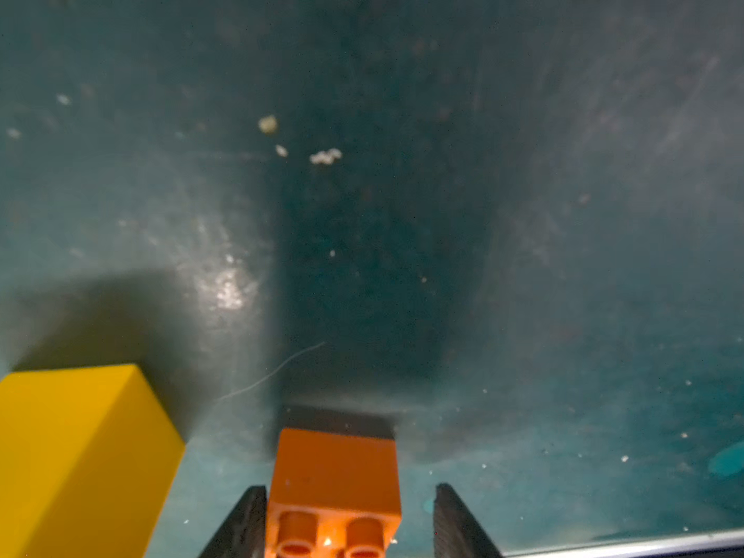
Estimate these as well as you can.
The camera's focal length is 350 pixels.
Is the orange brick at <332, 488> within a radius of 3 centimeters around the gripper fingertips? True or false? true
